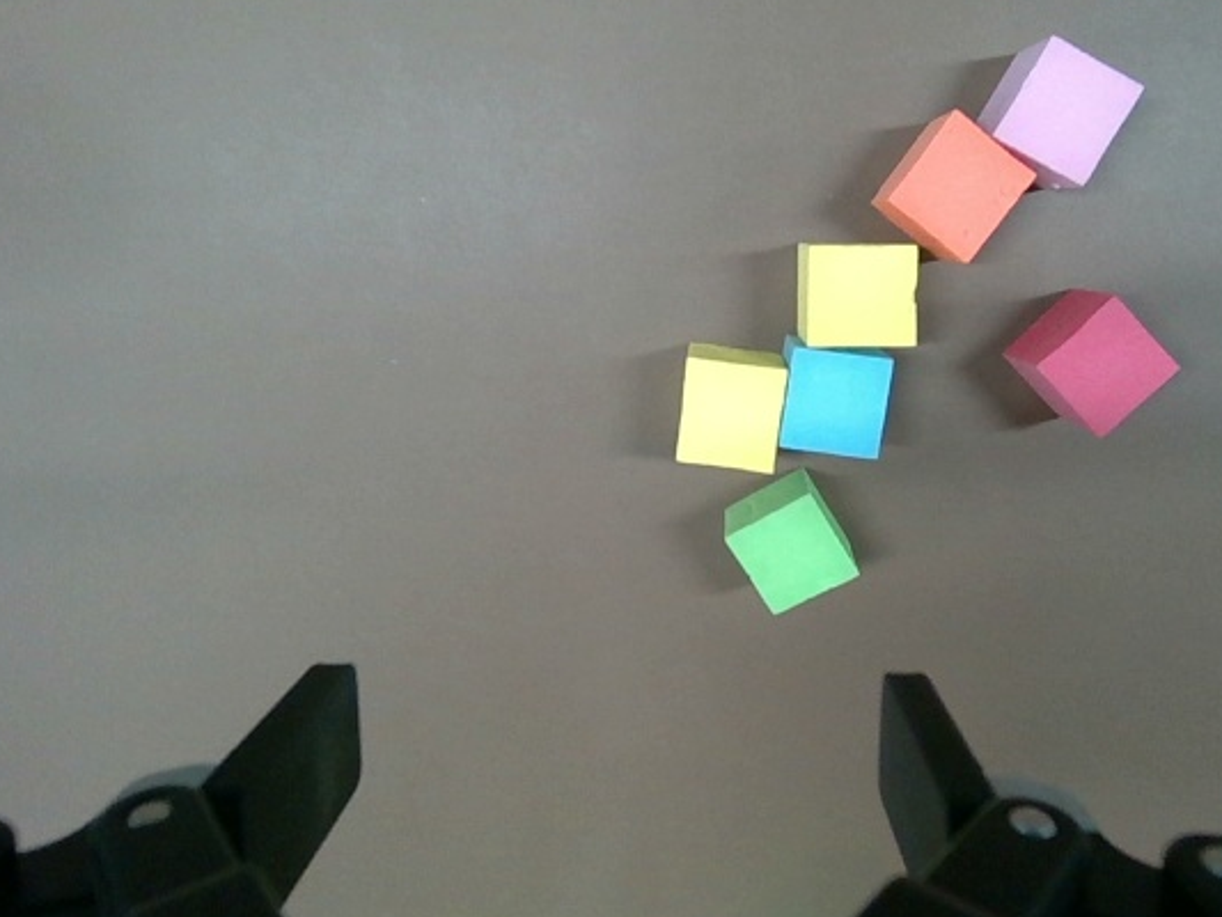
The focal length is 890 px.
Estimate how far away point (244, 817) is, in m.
0.114
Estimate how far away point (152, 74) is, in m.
0.562
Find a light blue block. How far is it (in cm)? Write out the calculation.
Location: (835, 413)
Edge pixels: (788, 392), (888, 405)
Span in the image = √((888 - 788)² + (405 - 392)²) = 101 px
Real span ≈ 5.9 cm
Depth = focal length × real span / span in the image = 890 × 5.9 / 101 = 52.0 cm
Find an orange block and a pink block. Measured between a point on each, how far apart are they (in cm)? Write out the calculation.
Orange block: at (957, 184), depth ≈ 49.9 cm
Pink block: at (1094, 363), depth ≈ 51.3 cm
Offset in the image plane ≈ 13.1 cm
Depth offset = 51.3 - 49.9 = 1.4 cm
Straight-line distance = √(offset in the image plane² + depth offset²) = √(13.1² + 1.4²) = 13.2 cm
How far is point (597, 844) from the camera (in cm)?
64.6
